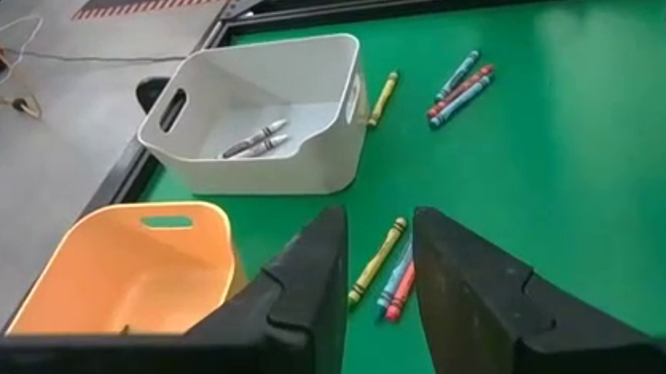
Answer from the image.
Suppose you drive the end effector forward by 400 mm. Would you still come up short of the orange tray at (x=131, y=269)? No.
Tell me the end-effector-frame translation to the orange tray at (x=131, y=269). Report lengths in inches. 7.2 left, 7.9 down, 10.9 forward
